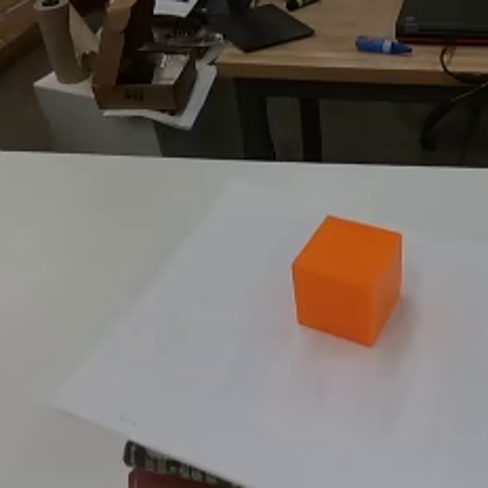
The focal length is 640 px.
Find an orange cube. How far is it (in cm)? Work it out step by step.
Location: (346, 278)
Opposite edges: (330, 332), (364, 224)
Span in the image = √((364 − 330)² + (332 − 224)²) = 113 px
Real span ≈ 6.8 cm
Depth = focal length × real span / span in the image = 640 × 6.8 / 113 = 38.5 cm
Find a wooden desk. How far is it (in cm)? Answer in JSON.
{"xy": [333, 57], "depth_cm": 125.5}
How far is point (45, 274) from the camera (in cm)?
64.0
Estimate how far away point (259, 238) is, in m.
0.449
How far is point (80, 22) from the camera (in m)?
1.593
